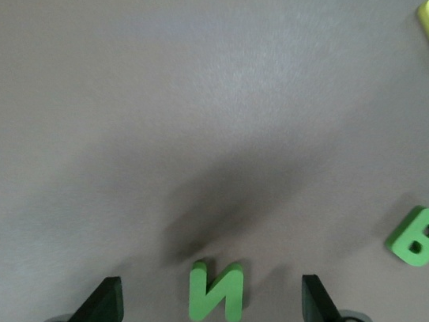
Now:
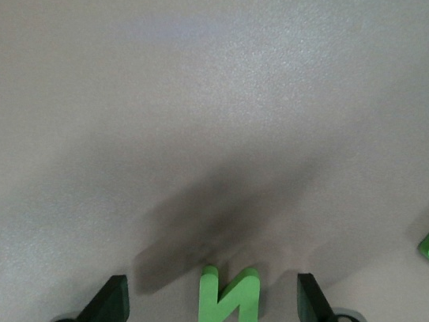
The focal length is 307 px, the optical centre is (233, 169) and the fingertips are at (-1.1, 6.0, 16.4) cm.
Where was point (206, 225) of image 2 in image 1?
[199, 224]
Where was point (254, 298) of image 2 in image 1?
[238, 290]
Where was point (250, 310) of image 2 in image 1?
[235, 301]
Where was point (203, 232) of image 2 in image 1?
[195, 231]
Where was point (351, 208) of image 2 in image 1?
[324, 209]
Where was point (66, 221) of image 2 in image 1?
[71, 223]
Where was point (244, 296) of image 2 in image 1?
[229, 288]
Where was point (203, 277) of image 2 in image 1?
[193, 272]
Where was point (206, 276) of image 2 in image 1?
[196, 271]
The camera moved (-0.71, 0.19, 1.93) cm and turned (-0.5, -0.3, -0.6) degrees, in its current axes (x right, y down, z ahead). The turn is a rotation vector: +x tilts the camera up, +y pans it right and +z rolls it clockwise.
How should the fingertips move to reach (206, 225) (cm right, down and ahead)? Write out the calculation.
In image 1: (199, 224)
Lens distortion: small
Without the rotation = (199, 224) rotated by (0.5, 0.3, 0.6) degrees = (200, 221)
Parallax in x = 200 - 206 = -6 px, too small to triangulate
Estimated depth ~ 15.0 cm
Right of the camera = (x - centre x) * depth / focal length = (206 - 233) * 15.0 / 307 = -1.3 cm
Down from the camera = (y - centre y) * depth / focal length = (225 - 169) * 15.0 / 307 = 2.7 cm
Offset = (right, down, depth) - fingertips = (-1.3, 2.7, 15.0) - (-1.1, 6.0, 16.4) = (-0.2, -3.3, -1.4) cm
Between the fingers? no
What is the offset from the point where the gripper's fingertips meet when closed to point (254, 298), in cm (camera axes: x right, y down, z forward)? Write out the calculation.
In image 1: (238, 290)
Lens distortion: small
Without the rotation = (238, 290) rotated by (0.5, 0.3, 0.6) degrees = (238, 287)
Parallax in x = 238 - 254 = -16 px
Pixels from centre = 238 - 233 = 5 px
Depth = (focal length * move right - pixels from centre * move ahead) / parallax = (307 * (-0.71) - 5 * 1.93) / (-16) = (-217.97 - 9.65) / (-16) = -227.62 / (-16) = 14.2 cm
Right of the camera = (x - centre x) * depth / focal length = (254 - 233) * 14.2 / 307 = 1.0 cm
Down from the camera = (y - centre y) * depth / focal length = (298 - 169) * 14.2 / 307 = 6.0 cm
Offset = (right, down, depth) - fingertips = (1.0, 6.0, 14.2) - (-1.1, 6.0, 16.4) = (2.1, 0.0, -2.2) cm
Between the fingers? maybe
